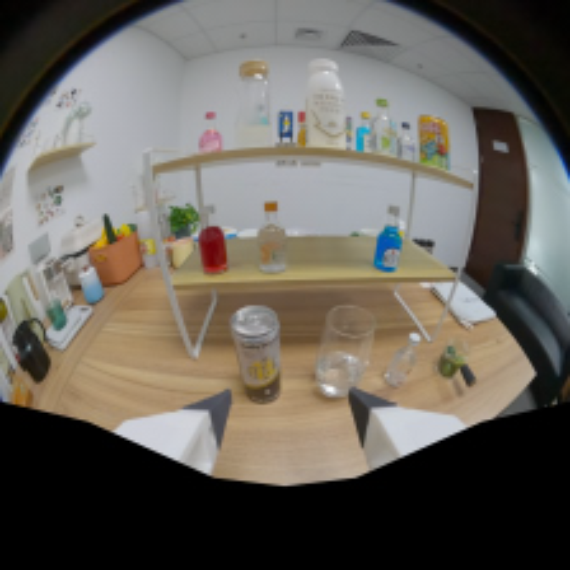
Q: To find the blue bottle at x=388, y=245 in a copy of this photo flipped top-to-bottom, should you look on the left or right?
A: right
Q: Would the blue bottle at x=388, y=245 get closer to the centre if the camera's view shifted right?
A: yes
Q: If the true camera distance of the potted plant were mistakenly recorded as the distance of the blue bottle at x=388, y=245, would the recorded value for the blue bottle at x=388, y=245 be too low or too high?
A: too high
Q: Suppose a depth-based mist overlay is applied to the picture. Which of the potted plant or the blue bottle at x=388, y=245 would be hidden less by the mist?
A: the blue bottle
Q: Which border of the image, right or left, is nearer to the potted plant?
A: left
